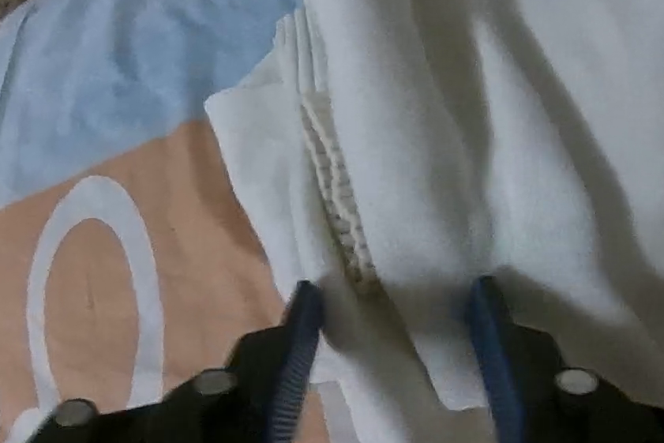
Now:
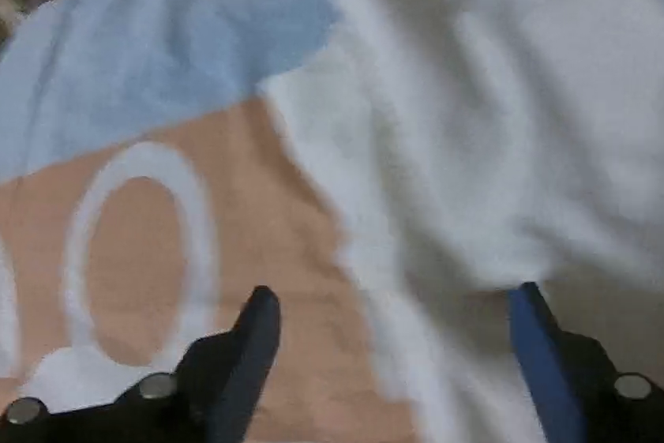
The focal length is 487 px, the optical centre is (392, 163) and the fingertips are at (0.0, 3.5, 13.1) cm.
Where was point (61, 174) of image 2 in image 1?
[19, 214]
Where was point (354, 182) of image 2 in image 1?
[296, 231]
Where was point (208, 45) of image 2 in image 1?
[155, 55]
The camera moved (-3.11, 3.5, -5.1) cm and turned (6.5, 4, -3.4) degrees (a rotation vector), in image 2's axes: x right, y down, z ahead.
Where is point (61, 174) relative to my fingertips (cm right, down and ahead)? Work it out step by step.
In image 1: (19, 214)
Lens distortion: too large to triangulate
Depth by eye ≈ 26.0 cm
Right of the camera ≈ -21.2 cm
Down from the camera ≈ 0.7 cm
From the fingertips = (right, down, depth) - fingertips = (-21.2, 0.7, 26.0) - (0.0, 3.5, 13.1) = (-21.2, -2.8, 12.9) cm
Between the fingers? no
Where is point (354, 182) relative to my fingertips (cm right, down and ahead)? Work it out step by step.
In image 1: (296, 231)
Lens distortion: small
Without the rotation = (296, 231) rotated by (-6.5, -4, 3.4) degrees = (252, 283)
Disparity in x = 252 - 354 = -102 px
Pixels from centre = 252 - 392 = -140 px
Depth = (focal length × move right - pixels from centre × move ahead) / disparity = (487 × (-3.11) - (-140) × (-5.1)) / (-102) = (-1514.57 - 714) / (-102) = -2228.57 / (-102) = 21.8 cm
Right of the camera = (x - centre x) × depth / focal length = (354 - 392) × 21.8 / 487 = -1.7 cm
Down from the camera = (y - centre y) × depth / focal length = (182 - 163) × 21.8 / 487 = 0.9 cm
From the fingertips = (right, down, depth) - fingertips = (-1.7, 0.9, 21.8) - (0.0, 3.5, 13.1) = (-1.7, -2.6, 8.7) cm
Between the fingers? no
